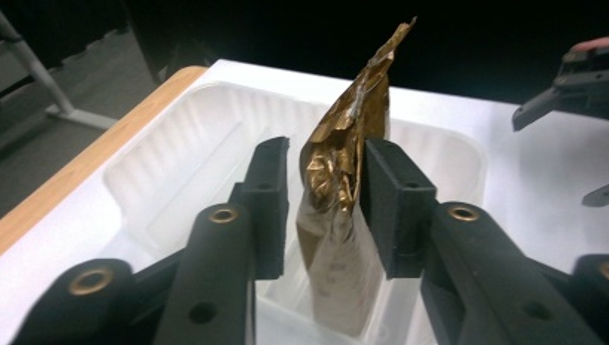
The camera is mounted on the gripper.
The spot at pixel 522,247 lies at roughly 26.3 centimetres from the camera.
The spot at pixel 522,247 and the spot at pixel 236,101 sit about 27.4 centimetres from each other.
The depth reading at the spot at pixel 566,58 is 28.3 centimetres.
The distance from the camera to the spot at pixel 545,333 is 4.6 centimetres.
